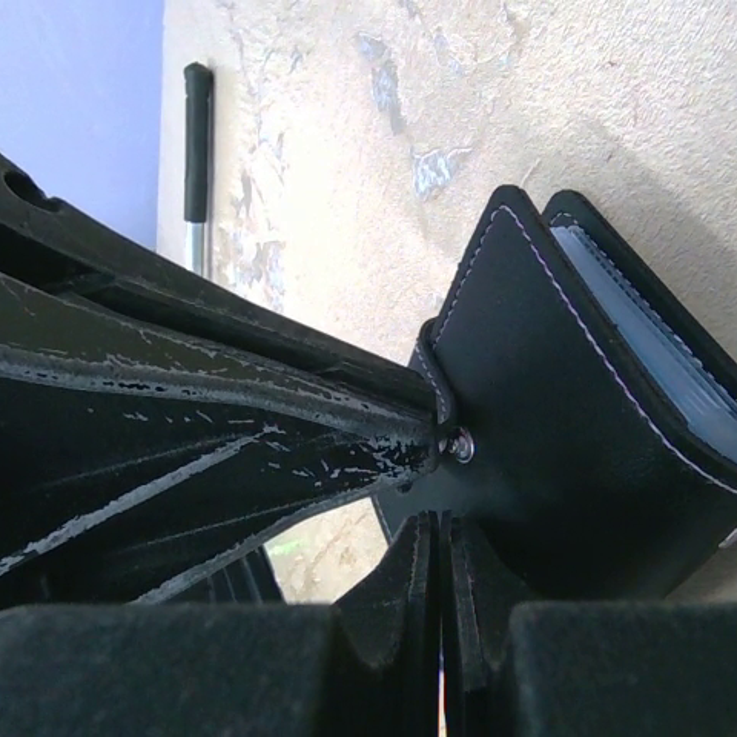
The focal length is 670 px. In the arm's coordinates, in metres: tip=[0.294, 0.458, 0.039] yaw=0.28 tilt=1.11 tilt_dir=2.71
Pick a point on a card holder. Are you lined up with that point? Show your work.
Card holder: pixel (637, 449)
Spot straight below the gripper: (441, 540)
Error right in the picture ~ 0.051 m
Error up in the picture ~ 0.029 m
Picture right, in the arm's axes = (cos(yaw), sin(yaw)) = (cos(0.28), sin(0.28)) = (0.961, 0.276)
Picture up, in the arm's axes = (-sin(yaw), cos(yaw)) = (-0.276, 0.961)
Move = error right * picture right + error up * picture up = 0.051 * (0.961, 0.276) + 0.029 * (-0.276, 0.961) = (0.041, 0.042) m
Target = tip + move = (0.294, 0.458) + (0.041, 0.042) = (0.335, 0.500) m
Length of the move = sqrt(0.041**2 + 0.042**2) = 0.059 m
Lined up (within 0.02 m)? 0.059 >= 0.02, so no
